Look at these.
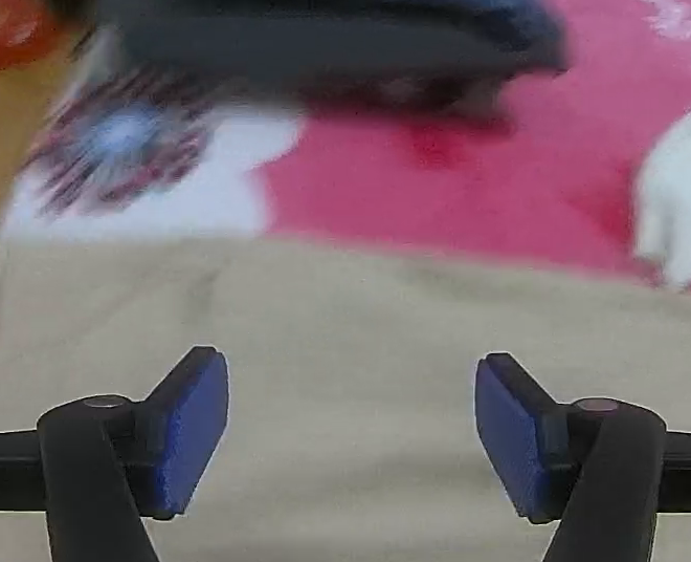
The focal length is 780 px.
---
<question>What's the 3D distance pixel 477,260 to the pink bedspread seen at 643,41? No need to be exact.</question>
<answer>41 cm.</answer>
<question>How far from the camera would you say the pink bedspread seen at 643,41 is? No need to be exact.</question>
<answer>70 cm.</answer>
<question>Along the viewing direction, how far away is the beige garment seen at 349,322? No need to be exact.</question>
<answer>37 cm.</answer>
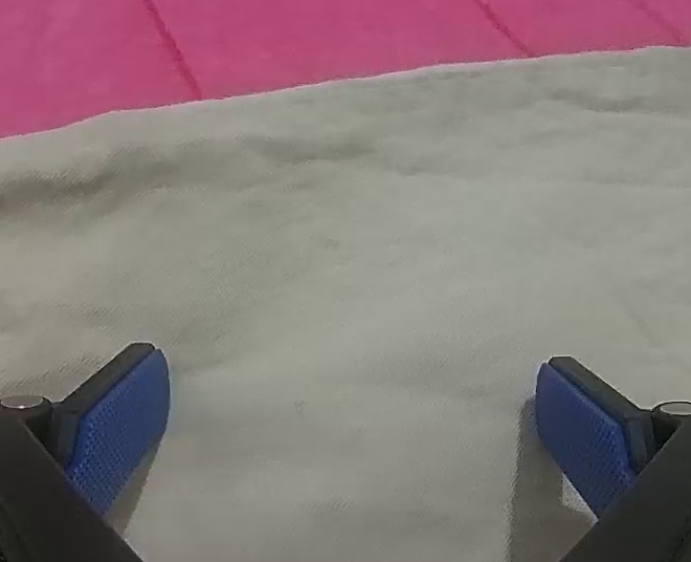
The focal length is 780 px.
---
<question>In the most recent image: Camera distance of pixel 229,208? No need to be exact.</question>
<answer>18 cm.</answer>
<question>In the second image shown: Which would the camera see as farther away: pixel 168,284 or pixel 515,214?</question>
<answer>Pixel 515,214.</answer>
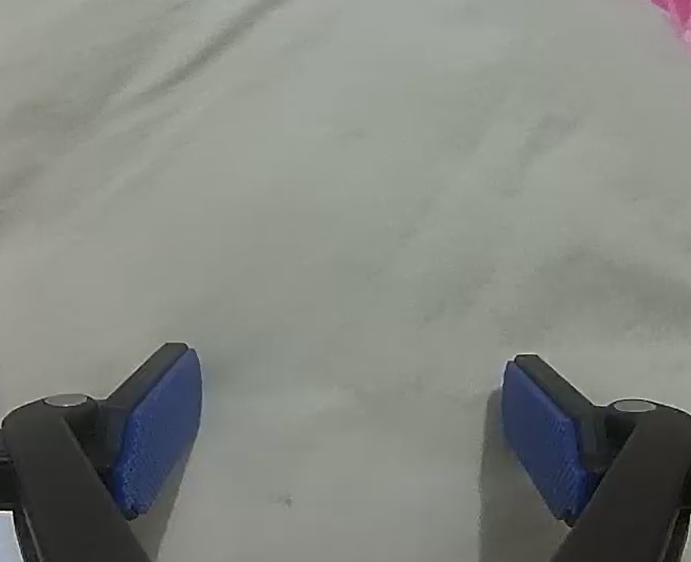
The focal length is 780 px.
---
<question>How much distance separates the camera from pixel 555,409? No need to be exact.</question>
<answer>12 cm.</answer>
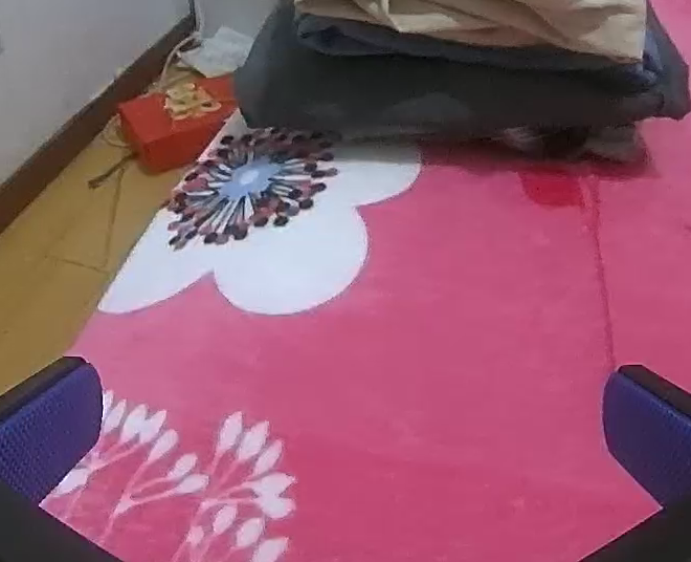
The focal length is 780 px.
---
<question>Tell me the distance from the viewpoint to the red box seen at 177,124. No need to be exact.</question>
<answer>137 cm.</answer>
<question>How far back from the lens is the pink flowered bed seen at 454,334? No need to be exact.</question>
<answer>41 cm.</answer>
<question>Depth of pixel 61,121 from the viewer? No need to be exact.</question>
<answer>137 cm.</answer>
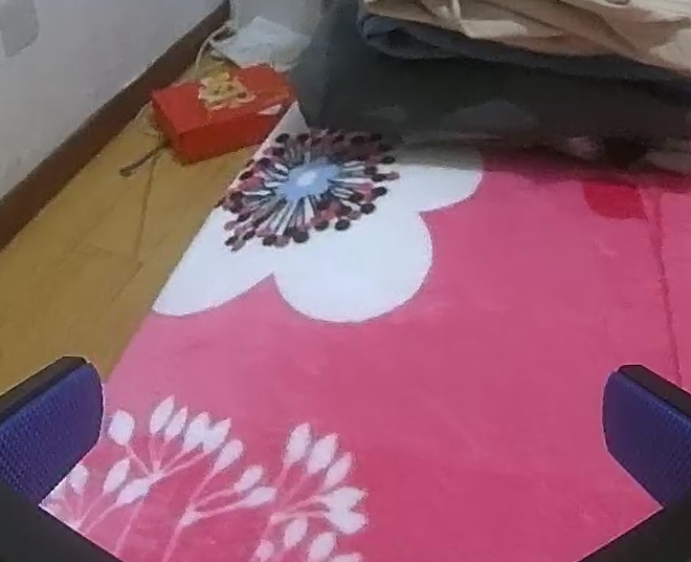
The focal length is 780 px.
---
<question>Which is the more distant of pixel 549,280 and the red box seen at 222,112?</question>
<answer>The red box seen at 222,112.</answer>
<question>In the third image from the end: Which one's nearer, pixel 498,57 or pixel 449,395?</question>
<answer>Pixel 449,395.</answer>
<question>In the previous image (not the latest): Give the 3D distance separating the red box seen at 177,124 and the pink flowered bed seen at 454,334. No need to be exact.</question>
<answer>107 cm.</answer>
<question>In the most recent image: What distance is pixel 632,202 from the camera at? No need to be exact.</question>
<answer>49 cm.</answer>
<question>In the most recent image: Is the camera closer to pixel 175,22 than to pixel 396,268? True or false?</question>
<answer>False.</answer>
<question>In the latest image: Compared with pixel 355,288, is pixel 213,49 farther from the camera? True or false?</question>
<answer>True.</answer>
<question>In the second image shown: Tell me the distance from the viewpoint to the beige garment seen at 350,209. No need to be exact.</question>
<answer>18 cm.</answer>
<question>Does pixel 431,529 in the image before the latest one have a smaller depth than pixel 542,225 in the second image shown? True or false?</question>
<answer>False.</answer>
